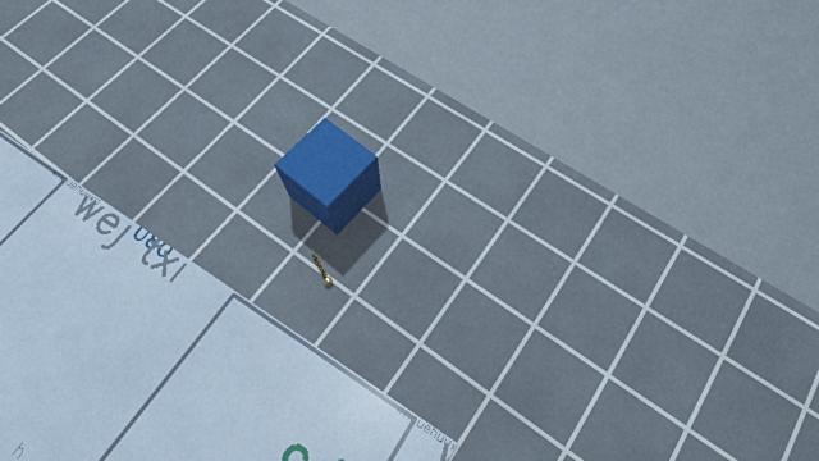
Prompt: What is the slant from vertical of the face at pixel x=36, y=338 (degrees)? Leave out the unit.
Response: 90

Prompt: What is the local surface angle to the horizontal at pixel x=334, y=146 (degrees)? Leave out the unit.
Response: 0

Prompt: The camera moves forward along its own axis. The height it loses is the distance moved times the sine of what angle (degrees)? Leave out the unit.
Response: 68

